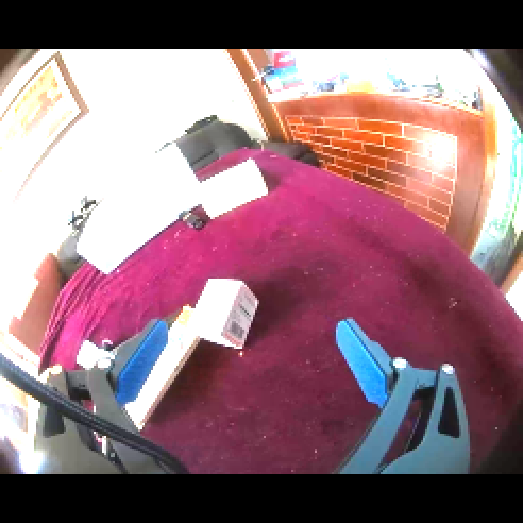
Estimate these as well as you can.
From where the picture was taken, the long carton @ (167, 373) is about 13.9 cm away.
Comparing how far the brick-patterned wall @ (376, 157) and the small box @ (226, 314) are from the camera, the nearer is the small box.
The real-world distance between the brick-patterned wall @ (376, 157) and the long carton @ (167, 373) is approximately 86.3 cm.
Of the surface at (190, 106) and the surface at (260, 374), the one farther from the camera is the surface at (190, 106).
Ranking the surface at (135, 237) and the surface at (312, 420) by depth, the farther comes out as the surface at (135, 237).
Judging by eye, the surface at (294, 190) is 26.7 cm from the camera.
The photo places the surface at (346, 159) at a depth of 74.7 cm.
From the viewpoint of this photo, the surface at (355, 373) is 7.9 cm away.
